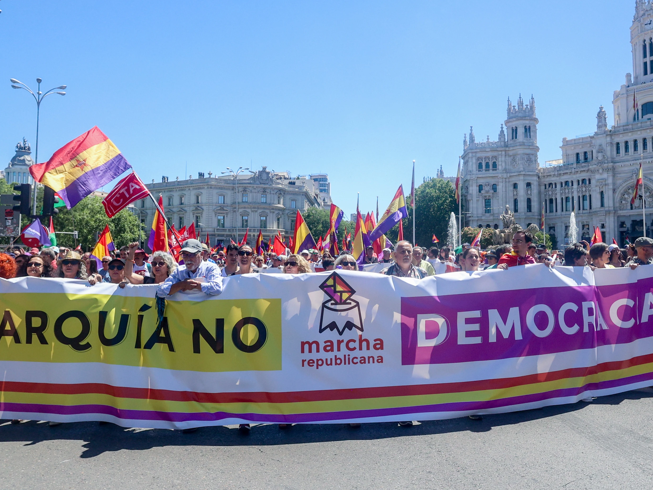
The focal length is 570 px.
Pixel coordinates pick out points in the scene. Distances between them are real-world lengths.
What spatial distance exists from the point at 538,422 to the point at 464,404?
727 millimetres

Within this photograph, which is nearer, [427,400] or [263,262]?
[427,400]

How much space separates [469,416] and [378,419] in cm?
97

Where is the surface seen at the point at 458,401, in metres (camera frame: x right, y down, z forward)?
(1.33, 1.56, 5.67)

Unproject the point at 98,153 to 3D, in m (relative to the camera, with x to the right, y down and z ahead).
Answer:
(-3.85, -1.57, 10.19)

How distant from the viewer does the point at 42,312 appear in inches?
239

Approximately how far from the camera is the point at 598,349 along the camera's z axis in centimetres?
626

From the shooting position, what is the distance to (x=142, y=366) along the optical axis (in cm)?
576

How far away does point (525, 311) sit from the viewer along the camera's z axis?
601 centimetres

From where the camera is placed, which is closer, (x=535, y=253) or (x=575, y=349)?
(x=575, y=349)

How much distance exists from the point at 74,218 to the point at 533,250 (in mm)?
45470

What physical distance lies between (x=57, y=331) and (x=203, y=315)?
150cm

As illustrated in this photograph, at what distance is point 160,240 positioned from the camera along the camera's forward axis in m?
13.8

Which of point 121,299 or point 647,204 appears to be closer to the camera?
point 121,299

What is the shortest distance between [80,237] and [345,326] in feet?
169

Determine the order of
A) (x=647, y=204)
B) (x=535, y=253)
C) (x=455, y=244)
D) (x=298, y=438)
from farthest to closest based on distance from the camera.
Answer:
1. (x=647, y=204)
2. (x=455, y=244)
3. (x=535, y=253)
4. (x=298, y=438)

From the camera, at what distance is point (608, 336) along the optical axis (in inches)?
251

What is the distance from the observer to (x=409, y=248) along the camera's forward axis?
6.96 m

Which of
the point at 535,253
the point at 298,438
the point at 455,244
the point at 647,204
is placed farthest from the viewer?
the point at 647,204

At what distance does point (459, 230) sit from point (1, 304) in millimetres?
73390

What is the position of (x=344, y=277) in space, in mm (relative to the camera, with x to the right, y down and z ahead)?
(192, 327, 5780)

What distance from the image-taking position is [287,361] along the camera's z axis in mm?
5652

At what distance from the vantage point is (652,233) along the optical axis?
73.9m
